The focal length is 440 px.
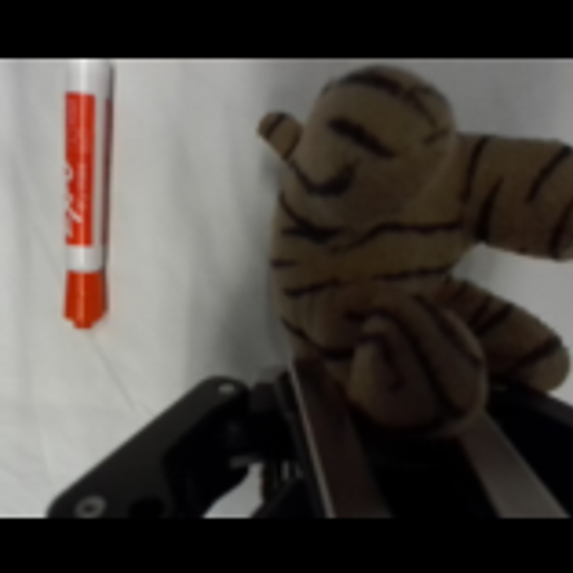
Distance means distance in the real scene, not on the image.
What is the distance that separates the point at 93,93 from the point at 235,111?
0.061 metres

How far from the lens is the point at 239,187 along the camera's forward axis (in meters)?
0.203

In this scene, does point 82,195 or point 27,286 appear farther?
point 27,286

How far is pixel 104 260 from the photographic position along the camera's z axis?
205 millimetres

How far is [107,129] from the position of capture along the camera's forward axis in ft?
0.624

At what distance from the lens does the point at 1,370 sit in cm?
21.8

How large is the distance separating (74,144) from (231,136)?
68 mm

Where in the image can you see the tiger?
(399, 253)

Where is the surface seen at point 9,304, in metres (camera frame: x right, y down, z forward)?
(-0.140, 0.009, 0.211)

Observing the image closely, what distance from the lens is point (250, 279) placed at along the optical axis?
213 millimetres

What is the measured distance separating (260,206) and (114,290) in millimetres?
83

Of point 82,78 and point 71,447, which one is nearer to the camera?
point 82,78

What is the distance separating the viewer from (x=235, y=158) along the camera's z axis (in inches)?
7.90

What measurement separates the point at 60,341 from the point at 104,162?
0.094m

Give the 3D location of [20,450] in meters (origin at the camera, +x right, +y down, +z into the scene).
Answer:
(-0.146, 0.091, 0.228)

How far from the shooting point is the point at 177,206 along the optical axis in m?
0.204

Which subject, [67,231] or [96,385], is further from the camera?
[96,385]

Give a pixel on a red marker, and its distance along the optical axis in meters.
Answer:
(85,191), 0.188 meters

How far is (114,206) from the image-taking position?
20.3 centimetres
